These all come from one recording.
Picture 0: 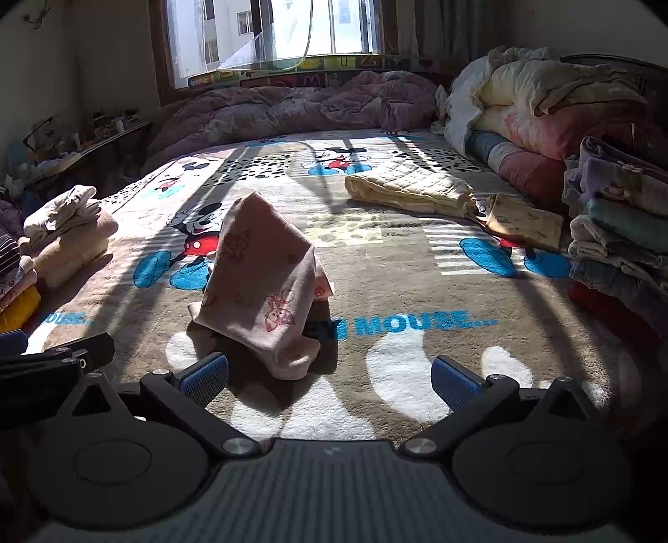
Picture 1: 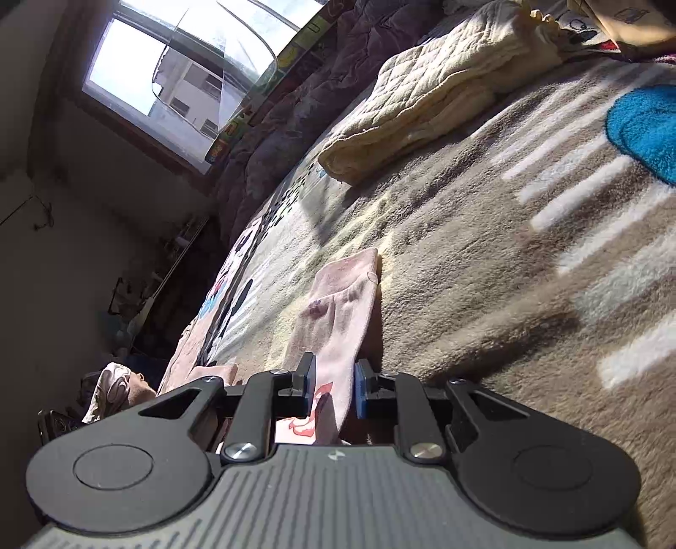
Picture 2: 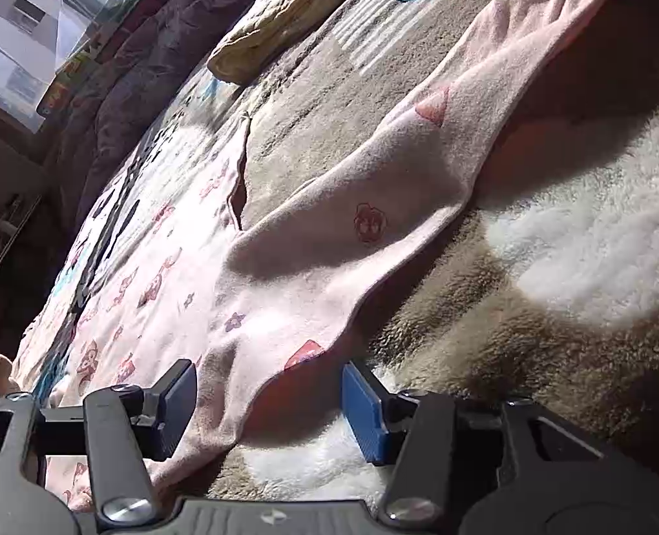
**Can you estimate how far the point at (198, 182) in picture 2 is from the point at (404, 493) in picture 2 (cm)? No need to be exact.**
Approx. 41 centimetres.

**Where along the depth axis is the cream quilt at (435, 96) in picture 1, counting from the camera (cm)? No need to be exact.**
Approx. 21 centimetres.

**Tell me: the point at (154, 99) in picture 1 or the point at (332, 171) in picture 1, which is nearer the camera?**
The point at (332, 171) in picture 1.

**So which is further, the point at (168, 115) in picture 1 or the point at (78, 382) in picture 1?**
The point at (168, 115) in picture 1.

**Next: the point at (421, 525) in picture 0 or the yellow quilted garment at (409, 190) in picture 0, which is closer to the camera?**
The point at (421, 525) in picture 0.

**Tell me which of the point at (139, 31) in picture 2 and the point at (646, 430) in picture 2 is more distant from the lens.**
The point at (139, 31) in picture 2.

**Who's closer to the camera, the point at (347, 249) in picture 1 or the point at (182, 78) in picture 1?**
The point at (347, 249) in picture 1.

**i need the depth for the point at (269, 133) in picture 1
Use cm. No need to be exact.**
Approx. 133 centimetres.

